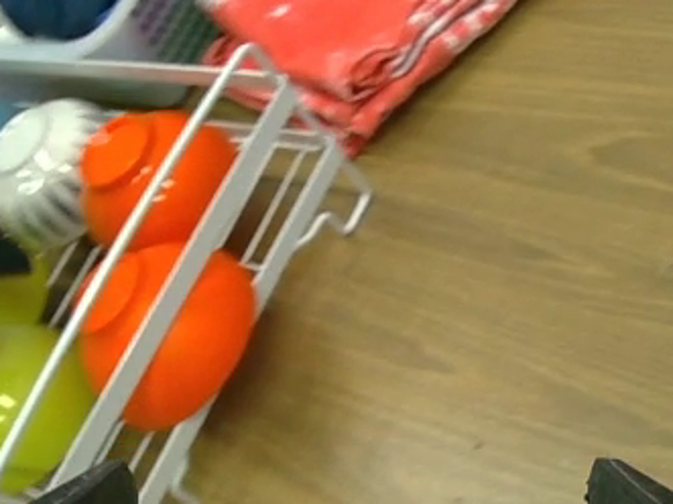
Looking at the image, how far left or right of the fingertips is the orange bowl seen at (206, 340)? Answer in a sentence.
The arm's lateral step to align the jaws with the orange bowl seen at (206, 340) is 0.086 metres to the left.
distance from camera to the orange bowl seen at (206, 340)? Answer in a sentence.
The depth of the orange bowl seen at (206, 340) is 0.406 metres.
